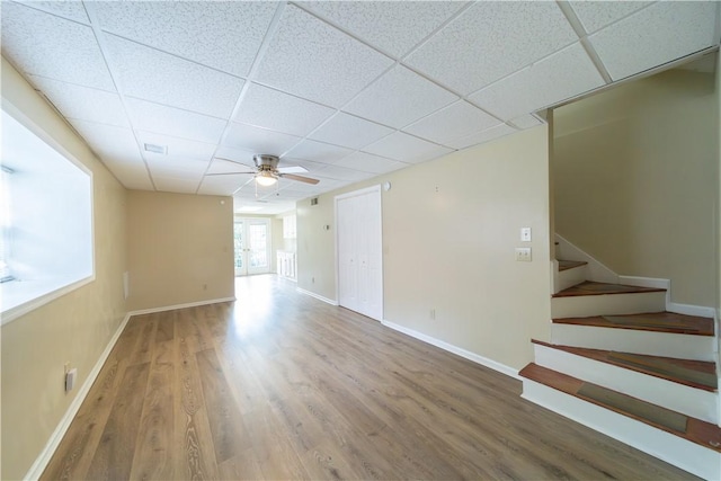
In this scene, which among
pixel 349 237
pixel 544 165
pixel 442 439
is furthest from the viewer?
pixel 349 237

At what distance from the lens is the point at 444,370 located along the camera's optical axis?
2.63 meters

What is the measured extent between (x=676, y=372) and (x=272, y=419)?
2894 millimetres

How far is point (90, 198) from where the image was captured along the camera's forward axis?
2.51 metres

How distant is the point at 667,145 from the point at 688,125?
197 mm

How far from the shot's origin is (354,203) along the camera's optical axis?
470 centimetres

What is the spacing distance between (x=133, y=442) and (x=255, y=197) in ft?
15.5

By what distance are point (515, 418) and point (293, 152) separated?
124 inches

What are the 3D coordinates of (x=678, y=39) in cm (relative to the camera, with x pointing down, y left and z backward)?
(-104, -165, -131)

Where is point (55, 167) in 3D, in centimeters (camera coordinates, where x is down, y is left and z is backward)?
(-58, 240, -200)

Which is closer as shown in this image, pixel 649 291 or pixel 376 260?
pixel 649 291

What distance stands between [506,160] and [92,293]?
14.3ft

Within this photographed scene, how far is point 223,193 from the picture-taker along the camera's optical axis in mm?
5227

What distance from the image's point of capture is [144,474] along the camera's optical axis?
1466 mm

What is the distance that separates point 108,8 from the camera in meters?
1.03

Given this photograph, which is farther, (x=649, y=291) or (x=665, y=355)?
(x=649, y=291)

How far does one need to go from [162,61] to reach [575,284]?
3.98m

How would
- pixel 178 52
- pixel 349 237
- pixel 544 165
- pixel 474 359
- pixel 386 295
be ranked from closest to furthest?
pixel 178 52 < pixel 544 165 < pixel 474 359 < pixel 386 295 < pixel 349 237

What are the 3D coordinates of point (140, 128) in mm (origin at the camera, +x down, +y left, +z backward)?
(-950, 1875, -2160)

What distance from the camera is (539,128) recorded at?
2283 millimetres

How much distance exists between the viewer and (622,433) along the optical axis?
1679 millimetres

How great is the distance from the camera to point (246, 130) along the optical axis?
2.22m

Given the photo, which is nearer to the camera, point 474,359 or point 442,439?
point 442,439
